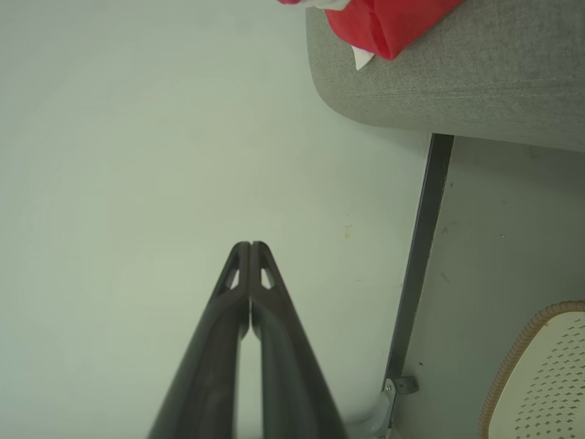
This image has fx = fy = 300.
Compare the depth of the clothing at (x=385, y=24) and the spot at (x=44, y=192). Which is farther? spot at (x=44, y=192)
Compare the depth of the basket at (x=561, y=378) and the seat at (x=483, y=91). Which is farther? basket
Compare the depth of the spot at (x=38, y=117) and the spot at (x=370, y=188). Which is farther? spot at (x=370, y=188)
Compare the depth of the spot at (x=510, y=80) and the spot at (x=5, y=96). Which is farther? spot at (x=5, y=96)
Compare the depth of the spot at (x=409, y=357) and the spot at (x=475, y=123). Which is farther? spot at (x=409, y=357)
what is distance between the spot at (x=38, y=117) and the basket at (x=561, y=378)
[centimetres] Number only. 84.7
